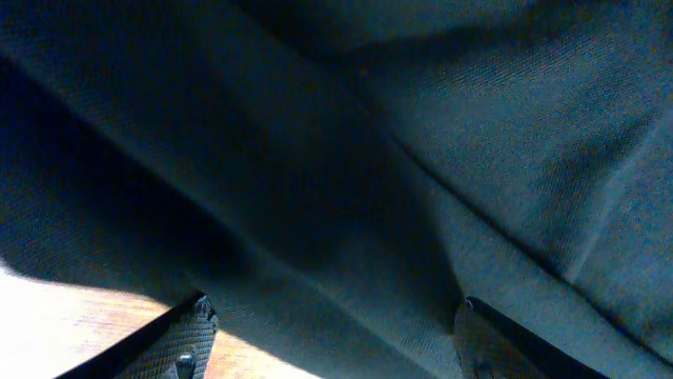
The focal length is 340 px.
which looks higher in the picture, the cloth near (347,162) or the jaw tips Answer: The cloth near (347,162)
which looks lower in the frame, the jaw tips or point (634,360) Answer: Point (634,360)
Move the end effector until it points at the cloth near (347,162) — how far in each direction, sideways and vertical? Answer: Right: 0.2 in; up: 1.4 in
